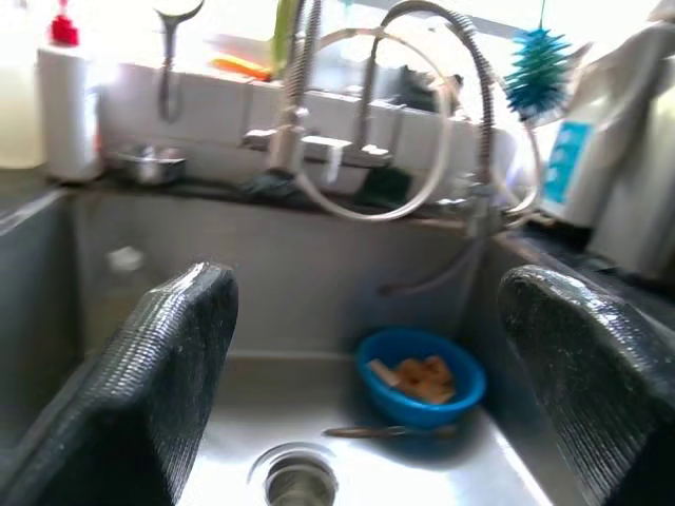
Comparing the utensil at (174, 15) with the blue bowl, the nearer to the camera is the utensil.
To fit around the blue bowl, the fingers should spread 15.9 centimetres.
